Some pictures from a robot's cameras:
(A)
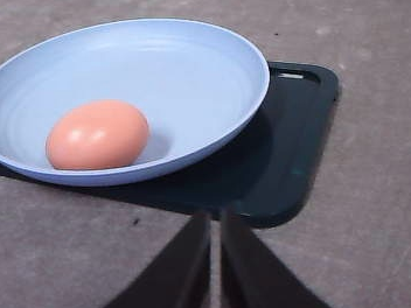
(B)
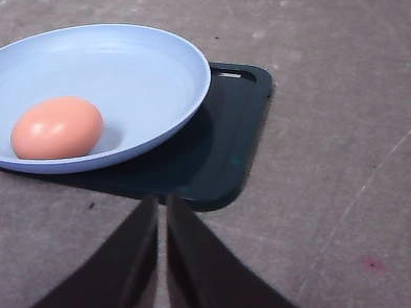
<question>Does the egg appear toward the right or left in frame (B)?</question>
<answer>left</answer>
